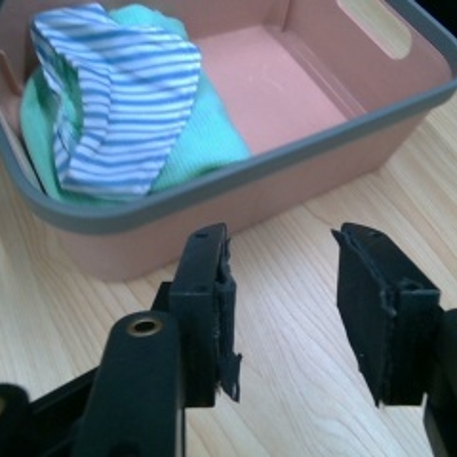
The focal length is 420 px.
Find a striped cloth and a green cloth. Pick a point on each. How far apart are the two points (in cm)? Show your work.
Striped cloth: pixel (122, 71), depth: about 27.7 cm
Green cloth: pixel (212, 147), depth: about 26.3 cm
Gap across the image: about 8.2 cm
Depth gap = 27.7 - 26.3 = 1.4 cm
Straight-line distance = sqrt(gap across the image^2 + depth gap^2) = sqrt(8.2^2 + 1.4^2) = 8.3 cm
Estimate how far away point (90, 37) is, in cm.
26.9
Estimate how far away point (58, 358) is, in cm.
21.6
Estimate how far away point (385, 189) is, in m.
0.311
